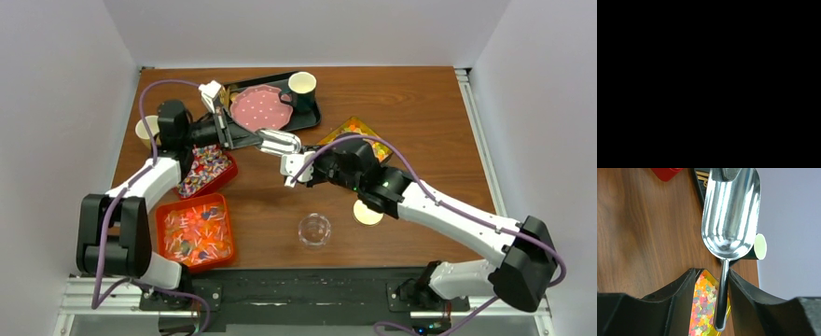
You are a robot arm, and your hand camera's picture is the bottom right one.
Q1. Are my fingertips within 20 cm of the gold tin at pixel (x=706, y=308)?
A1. nope

